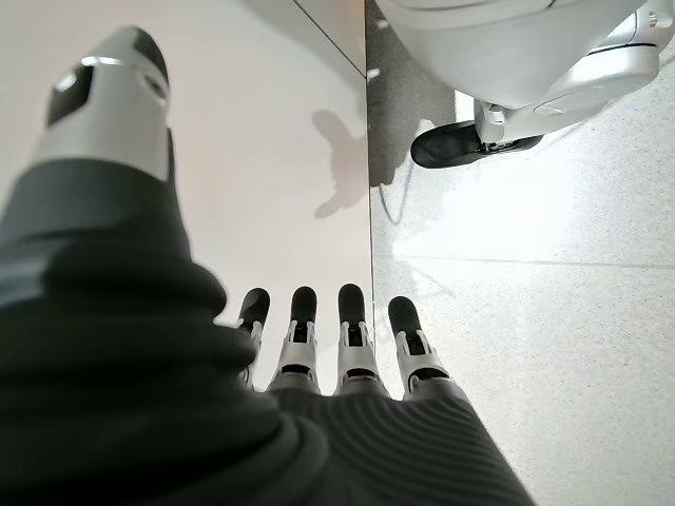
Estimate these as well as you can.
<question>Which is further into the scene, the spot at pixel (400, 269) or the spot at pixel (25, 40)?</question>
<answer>The spot at pixel (400, 269)</answer>
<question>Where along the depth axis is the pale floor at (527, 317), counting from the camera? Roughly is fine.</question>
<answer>54 centimeters</answer>
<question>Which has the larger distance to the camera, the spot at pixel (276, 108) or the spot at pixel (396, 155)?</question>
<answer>The spot at pixel (396, 155)</answer>
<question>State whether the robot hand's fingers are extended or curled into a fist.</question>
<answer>Extended</answer>
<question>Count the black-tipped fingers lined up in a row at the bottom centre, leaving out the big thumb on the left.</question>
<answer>Four fingers</answer>
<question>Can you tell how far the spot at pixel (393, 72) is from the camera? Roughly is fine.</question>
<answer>55 centimeters</answer>
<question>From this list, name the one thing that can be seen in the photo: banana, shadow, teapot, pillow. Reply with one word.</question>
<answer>Shadow</answer>
